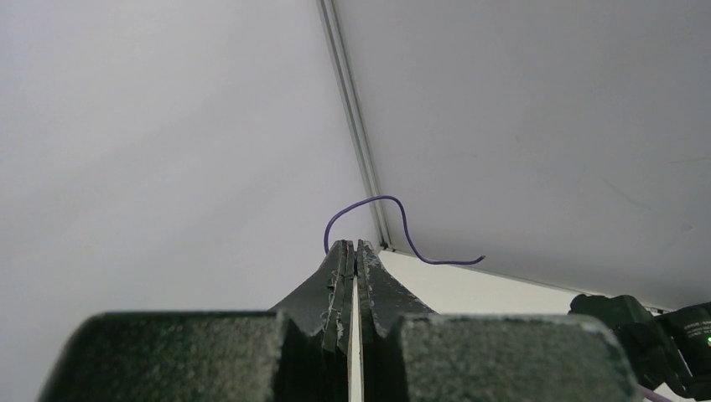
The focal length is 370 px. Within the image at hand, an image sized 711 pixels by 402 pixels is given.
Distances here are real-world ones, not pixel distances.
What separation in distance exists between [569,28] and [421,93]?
27.5 cm

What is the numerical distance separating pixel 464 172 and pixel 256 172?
0.431m

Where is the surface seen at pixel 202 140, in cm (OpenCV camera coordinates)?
(-24.4, -9.9, 55.9)

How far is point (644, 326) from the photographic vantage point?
0.364 metres

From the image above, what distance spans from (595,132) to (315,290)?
0.674m

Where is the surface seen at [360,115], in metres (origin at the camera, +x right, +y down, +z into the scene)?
(0.001, -0.207, 0.844)

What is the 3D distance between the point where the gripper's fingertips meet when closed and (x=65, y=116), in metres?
0.448

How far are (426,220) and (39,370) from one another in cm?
76.0

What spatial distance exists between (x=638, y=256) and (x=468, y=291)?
342 millimetres

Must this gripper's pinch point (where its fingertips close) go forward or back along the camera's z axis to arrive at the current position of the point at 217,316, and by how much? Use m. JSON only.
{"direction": "back", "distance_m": 0.117}

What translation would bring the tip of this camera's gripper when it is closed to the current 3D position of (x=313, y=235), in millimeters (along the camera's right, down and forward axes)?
(-102, 51, 664)

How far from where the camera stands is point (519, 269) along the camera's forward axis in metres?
0.858

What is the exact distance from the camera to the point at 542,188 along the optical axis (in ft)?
2.348

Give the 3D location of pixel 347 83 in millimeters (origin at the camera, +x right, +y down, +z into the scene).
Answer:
(-29, -266, 797)

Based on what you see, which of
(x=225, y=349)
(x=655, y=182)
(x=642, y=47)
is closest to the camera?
(x=225, y=349)

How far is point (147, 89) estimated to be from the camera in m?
0.481

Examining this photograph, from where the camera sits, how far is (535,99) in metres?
0.625

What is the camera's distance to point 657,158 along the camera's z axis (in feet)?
1.926

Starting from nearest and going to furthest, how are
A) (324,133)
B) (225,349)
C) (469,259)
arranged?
(225,349) → (324,133) → (469,259)

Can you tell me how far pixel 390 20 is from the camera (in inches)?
26.70

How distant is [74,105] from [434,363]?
53.5 cm

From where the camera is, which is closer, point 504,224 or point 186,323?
point 186,323

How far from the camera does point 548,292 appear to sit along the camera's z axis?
79.5 cm

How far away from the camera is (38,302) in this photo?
0.422 metres

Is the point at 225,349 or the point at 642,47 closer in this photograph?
the point at 225,349

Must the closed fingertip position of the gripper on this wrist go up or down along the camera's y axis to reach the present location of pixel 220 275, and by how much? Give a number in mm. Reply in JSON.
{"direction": "down", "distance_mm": 105}

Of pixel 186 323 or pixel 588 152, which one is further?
pixel 588 152
